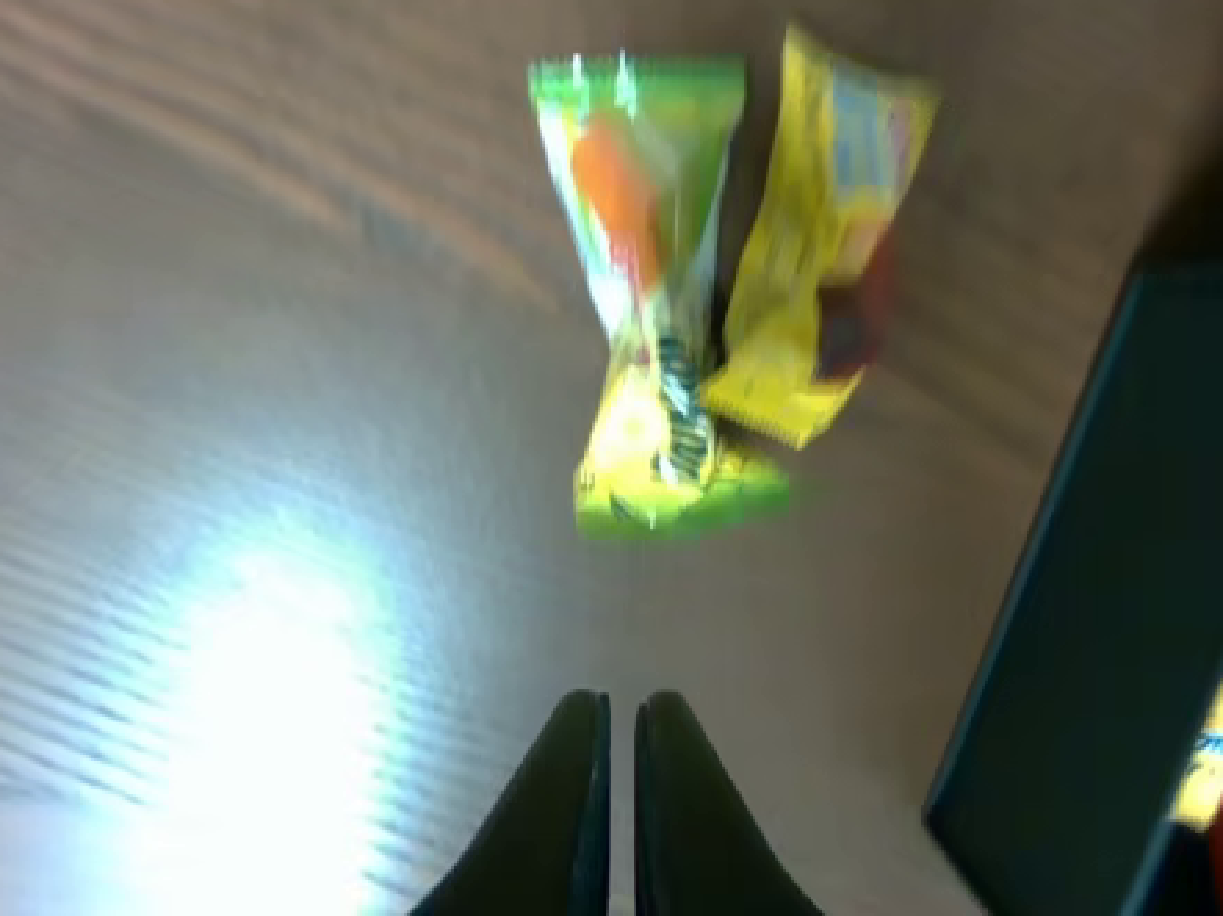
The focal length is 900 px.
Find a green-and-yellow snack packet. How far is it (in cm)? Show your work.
Pixel: (640, 114)
Edges: (634, 59), (681, 532)
Span in pixels = √((681 - 634)² + (532 - 59)²) = 475 px
Physical span ≈ 12.6 cm
Distance from the camera = focal length · physical span / span in pixels = 900 · 12.6 / 475 = 23.9 cm
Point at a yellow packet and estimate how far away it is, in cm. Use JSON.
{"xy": [853, 114], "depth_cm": 22.3}
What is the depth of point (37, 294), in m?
0.241
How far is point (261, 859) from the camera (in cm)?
26.2
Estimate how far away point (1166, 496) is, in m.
0.227
